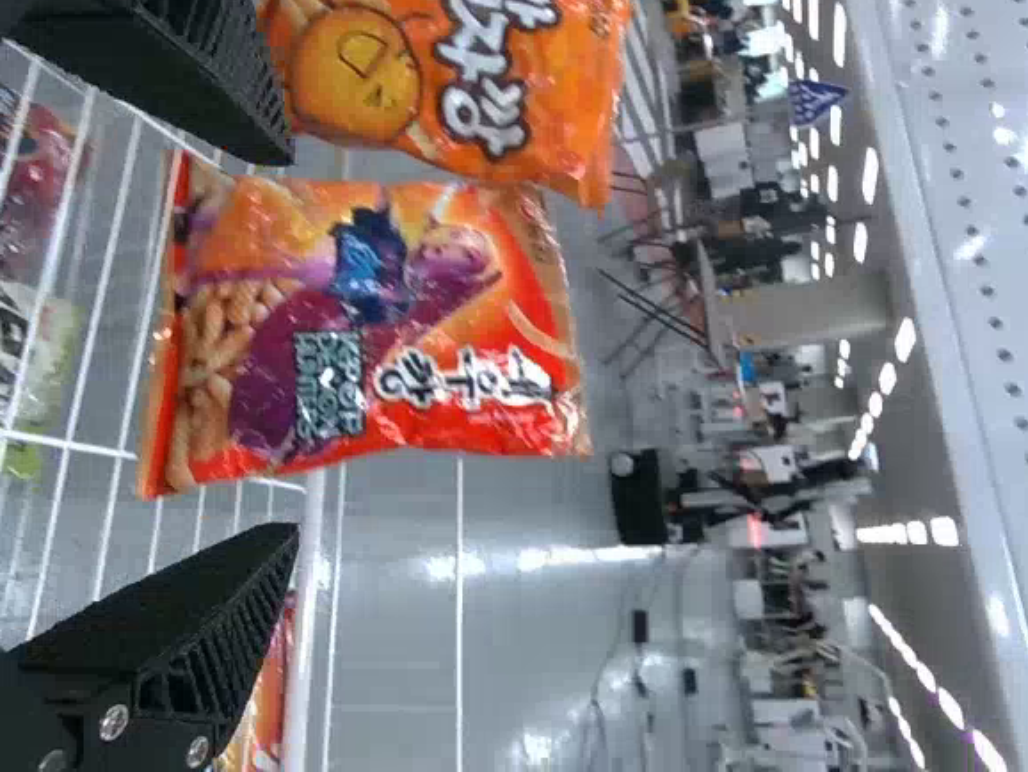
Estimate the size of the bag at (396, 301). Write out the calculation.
Physical size ≈ 21.1 cm
Edge pixels: (158, 326), (565, 285)
Size in the image = √((565 − 158)² + (326 − 285)²) = 409 px
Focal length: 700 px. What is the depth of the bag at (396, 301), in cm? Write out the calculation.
Distance = focal length × physical size / size in the image = 700 × 21.1 / 409 = 36.1 cm
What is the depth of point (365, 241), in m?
0.363
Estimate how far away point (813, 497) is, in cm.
379.0
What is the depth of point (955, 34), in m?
0.374
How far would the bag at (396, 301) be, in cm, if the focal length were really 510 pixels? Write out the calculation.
Distance = focal length × physical size / size in the image = 510 × 21.1 / 409 = 26.3 cm
